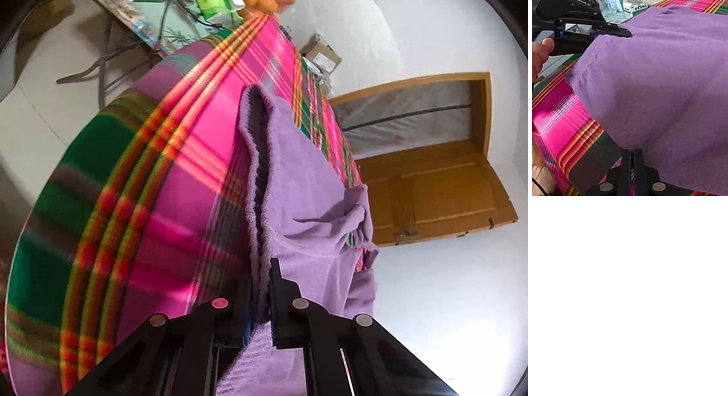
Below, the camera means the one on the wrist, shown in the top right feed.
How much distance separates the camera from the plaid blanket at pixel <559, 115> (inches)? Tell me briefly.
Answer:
The camera sees the plaid blanket at pixel <559, 115> at a depth of 8.6 inches.
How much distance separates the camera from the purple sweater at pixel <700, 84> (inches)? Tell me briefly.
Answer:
The camera sees the purple sweater at pixel <700, 84> at a depth of 6.4 inches.
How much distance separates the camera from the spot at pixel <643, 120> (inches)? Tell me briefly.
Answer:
The camera sees the spot at pixel <643, 120> at a depth of 6.3 inches.
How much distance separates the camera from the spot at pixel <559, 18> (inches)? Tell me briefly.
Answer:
The camera sees the spot at pixel <559, 18> at a depth of 7.7 inches.
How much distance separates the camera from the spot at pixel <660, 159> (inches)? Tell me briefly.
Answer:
The camera sees the spot at pixel <660, 159> at a depth of 5.3 inches.
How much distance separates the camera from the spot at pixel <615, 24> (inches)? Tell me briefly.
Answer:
The camera sees the spot at pixel <615, 24> at a depth of 9.7 inches.
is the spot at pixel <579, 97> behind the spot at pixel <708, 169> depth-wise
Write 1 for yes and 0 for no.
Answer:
1
